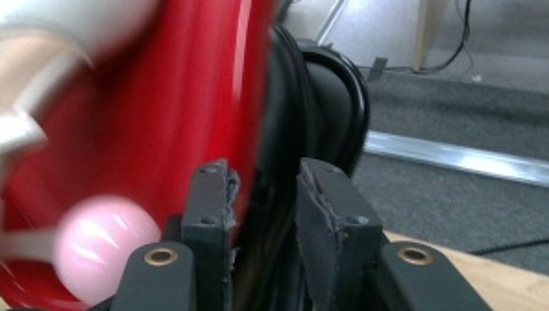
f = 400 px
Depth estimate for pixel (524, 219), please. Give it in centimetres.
Around 114.2 cm

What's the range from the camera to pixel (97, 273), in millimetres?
Around 94 mm

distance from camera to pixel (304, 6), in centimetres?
Around 200.8 cm

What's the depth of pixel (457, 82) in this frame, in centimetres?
Around 150.8 cm

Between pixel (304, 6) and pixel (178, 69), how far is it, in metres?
Around 1.979 m

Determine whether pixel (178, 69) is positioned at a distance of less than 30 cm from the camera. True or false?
True

